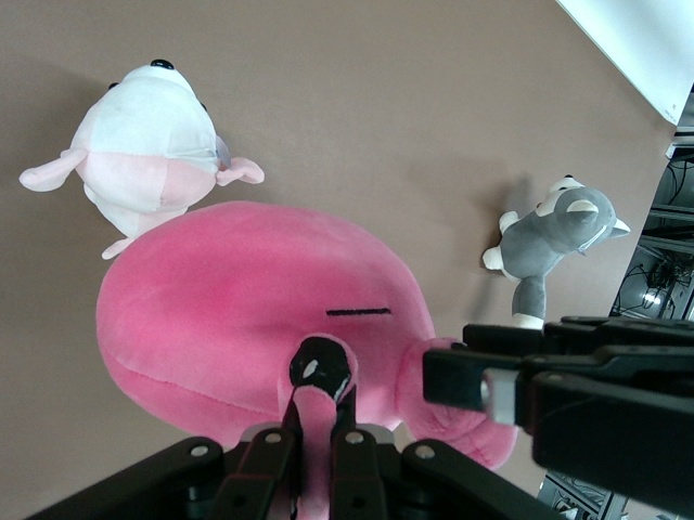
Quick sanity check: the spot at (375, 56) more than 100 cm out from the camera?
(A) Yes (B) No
B
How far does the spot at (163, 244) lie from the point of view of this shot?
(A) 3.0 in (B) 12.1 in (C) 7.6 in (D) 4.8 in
C
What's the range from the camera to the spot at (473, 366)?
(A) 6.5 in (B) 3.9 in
A
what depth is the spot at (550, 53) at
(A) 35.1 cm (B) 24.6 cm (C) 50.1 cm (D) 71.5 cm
D
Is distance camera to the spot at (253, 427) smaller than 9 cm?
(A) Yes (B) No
B
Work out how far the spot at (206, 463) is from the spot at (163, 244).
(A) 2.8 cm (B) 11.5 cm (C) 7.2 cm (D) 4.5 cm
B
